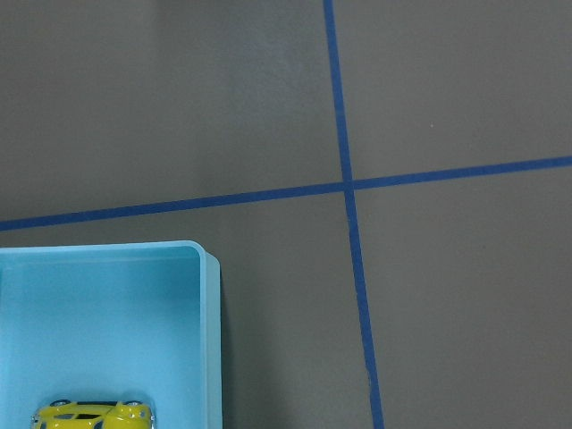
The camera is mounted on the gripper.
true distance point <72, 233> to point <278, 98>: 25.5 cm
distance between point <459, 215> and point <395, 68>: 16.6 cm
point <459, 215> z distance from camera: 41.7 cm
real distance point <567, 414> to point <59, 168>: 56.5 cm
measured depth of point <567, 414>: 39.8 cm
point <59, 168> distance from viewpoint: 42.8 cm
